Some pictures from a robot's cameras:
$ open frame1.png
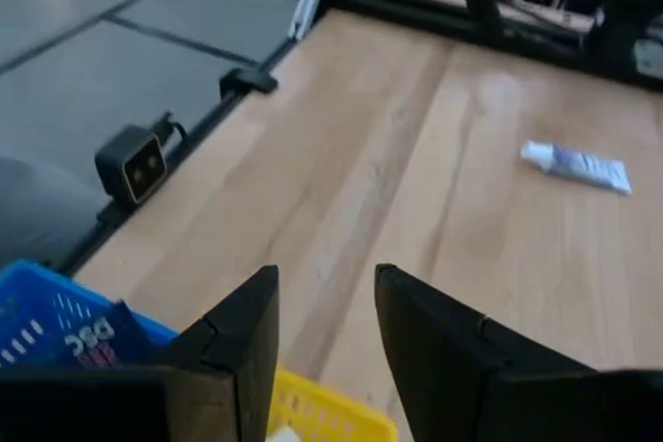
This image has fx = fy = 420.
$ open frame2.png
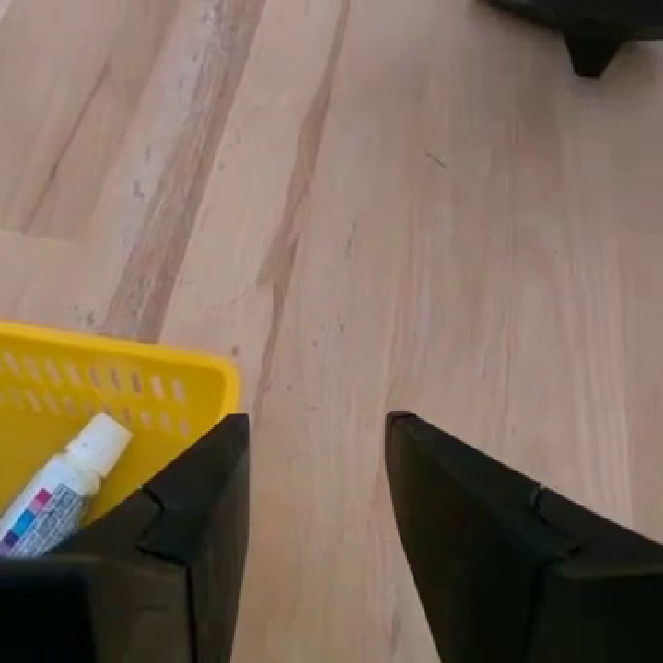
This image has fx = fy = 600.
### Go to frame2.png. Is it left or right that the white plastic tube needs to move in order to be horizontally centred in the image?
Right.

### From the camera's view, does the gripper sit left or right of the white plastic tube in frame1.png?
Left.

